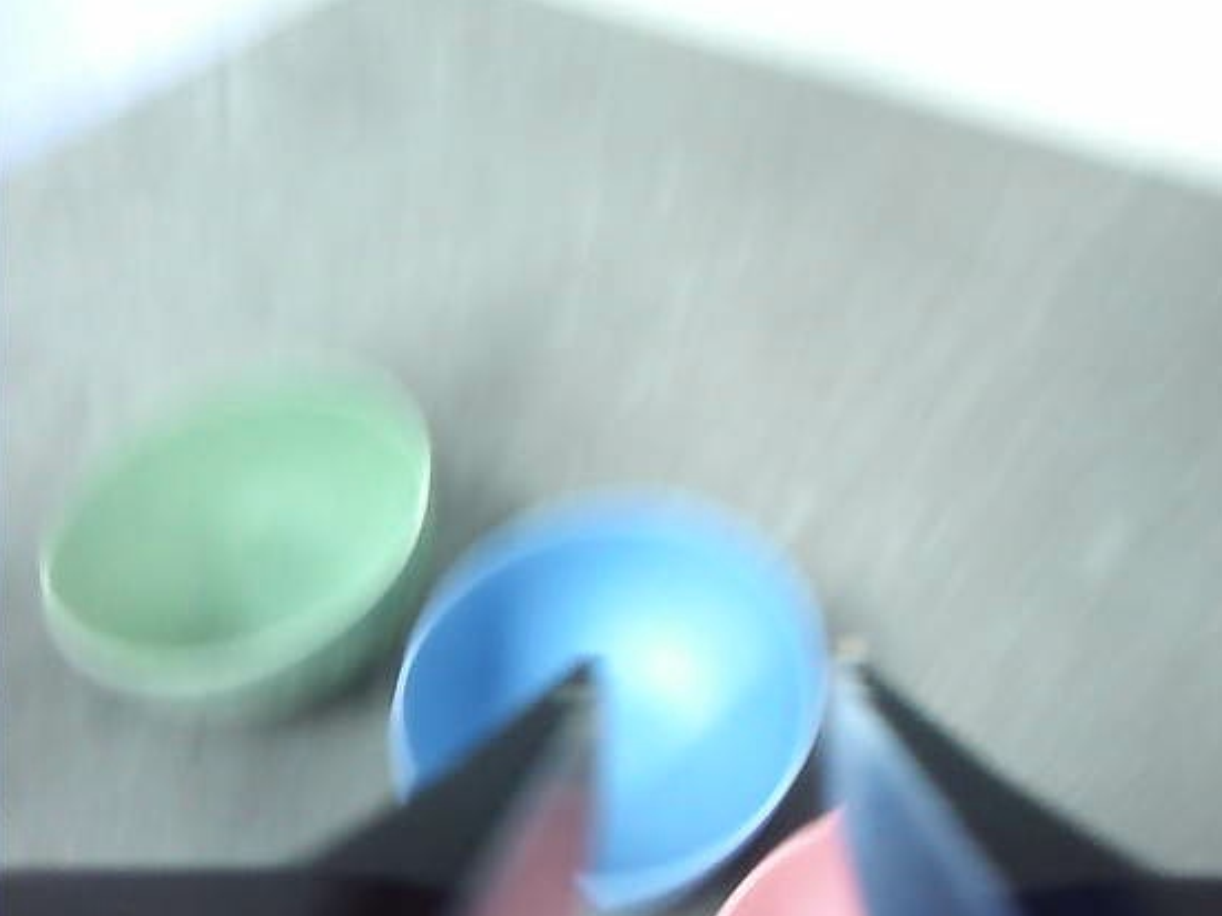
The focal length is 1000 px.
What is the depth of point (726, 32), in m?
0.803
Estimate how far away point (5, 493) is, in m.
0.514
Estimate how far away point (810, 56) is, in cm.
77.7
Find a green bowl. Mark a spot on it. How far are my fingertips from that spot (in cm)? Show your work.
Where the fingertips would meet: pixel (720, 680), depth: about 13.4 cm
Green bowl: pixel (231, 566), depth: about 46.5 cm
Ahead = object depth - fingertip depth = 46.5 - 13.4 = 33.1 cm
Right of the fingertips: about -22.6 cm
Down from the fingertips: about 1.1 cm
Total distance = sqrt(ahead^2 + right^2 + down^2) = sqrt(33.1^2 + (-22.6)^2 + 1.1^2) = 40.1 cm
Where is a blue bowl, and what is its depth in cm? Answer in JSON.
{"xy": [695, 624], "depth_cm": 41.3}
